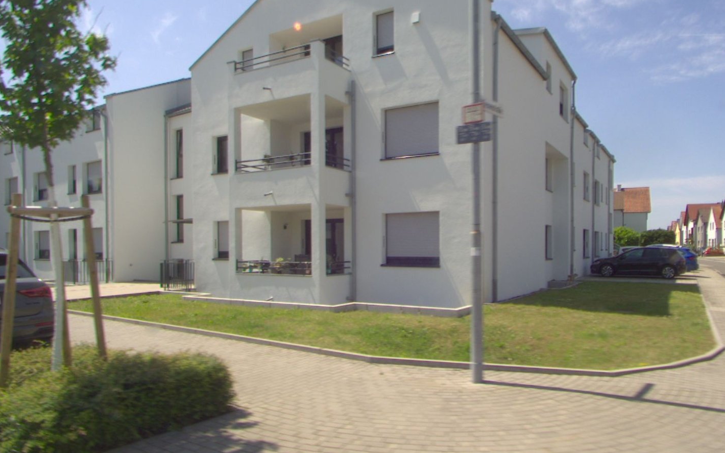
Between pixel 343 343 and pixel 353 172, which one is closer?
pixel 343 343

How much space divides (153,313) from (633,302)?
12.0 meters

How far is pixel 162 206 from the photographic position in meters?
23.8

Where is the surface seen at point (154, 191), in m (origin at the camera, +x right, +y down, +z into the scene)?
(-9.30, -1.46, 23.57)

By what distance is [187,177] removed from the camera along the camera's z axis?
23.4 metres

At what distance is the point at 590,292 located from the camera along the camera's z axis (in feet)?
49.5

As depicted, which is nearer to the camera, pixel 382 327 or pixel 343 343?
pixel 343 343

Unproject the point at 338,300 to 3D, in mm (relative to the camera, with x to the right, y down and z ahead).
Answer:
(-664, 2024, 14194)

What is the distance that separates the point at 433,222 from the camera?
13589mm

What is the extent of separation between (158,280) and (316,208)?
437 inches

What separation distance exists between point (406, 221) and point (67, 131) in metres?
9.87

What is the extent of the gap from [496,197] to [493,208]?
0.86 ft

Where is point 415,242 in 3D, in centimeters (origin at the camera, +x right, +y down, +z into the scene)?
(149, 43, 1389)

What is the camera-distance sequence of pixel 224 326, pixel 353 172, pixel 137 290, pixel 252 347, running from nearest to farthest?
pixel 252 347, pixel 224 326, pixel 353 172, pixel 137 290

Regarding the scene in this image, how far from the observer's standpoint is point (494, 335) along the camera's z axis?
9.67m

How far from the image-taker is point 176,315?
1136 centimetres

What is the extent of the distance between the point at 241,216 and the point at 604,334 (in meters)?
10.8

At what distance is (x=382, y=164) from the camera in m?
14.3

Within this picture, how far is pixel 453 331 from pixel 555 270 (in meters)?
13.3

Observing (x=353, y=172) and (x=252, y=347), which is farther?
(x=353, y=172)

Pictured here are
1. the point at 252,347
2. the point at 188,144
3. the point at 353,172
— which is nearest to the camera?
the point at 252,347

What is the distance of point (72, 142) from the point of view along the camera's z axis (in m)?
5.35

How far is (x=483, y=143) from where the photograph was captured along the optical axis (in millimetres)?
5488
